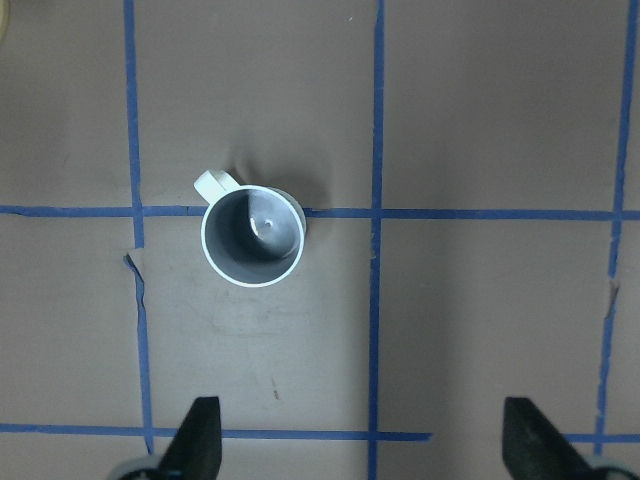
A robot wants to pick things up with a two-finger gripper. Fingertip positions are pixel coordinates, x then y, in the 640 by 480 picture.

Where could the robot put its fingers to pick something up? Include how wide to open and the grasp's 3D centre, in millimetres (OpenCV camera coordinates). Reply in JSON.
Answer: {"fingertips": [[222, 182], [241, 208]], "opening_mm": 28, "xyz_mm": [-79, -40, 402]}

